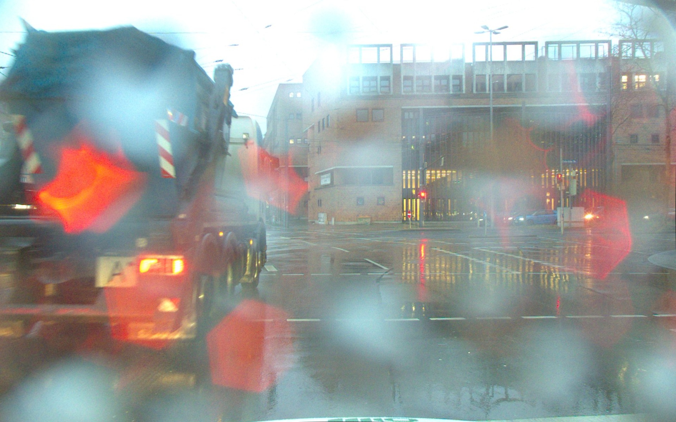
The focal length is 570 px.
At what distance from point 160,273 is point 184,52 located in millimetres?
2398

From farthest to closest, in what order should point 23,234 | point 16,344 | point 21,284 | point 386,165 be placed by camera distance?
point 386,165
point 23,234
point 21,284
point 16,344

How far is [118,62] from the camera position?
5760mm

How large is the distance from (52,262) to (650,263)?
1748 cm

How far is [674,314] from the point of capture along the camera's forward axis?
872 cm

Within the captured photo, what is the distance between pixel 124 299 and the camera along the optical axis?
522 cm

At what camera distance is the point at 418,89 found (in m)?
66.7

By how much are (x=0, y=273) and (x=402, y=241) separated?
74.2 feet

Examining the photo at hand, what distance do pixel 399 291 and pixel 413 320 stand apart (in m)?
2.34

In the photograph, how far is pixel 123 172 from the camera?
239 inches

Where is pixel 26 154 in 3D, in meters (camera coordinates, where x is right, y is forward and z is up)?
(-3.39, 6.07, 0.54)

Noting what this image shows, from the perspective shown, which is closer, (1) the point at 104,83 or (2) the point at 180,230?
(1) the point at 104,83

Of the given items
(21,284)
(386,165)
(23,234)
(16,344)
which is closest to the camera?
(16,344)

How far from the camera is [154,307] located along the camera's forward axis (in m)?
5.04

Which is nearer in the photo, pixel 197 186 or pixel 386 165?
pixel 197 186

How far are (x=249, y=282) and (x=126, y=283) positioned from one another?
450cm

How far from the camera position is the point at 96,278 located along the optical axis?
207 inches

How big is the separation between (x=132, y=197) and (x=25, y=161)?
117 cm

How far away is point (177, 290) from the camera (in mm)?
5102

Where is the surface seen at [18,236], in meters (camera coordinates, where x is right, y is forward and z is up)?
(-3.44, 6.02, -0.29)

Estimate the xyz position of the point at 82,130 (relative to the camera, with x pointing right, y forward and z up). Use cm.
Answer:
(-270, 588, 76)

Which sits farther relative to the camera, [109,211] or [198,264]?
[109,211]

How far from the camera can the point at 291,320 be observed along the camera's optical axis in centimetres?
787
